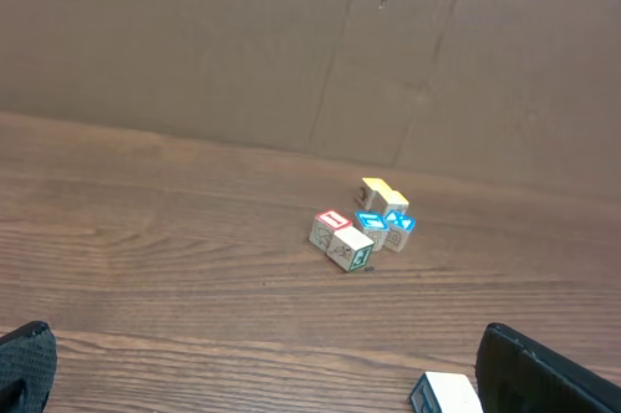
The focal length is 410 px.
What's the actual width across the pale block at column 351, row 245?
4.2 centimetres
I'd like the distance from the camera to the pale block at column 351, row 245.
38.6 centimetres
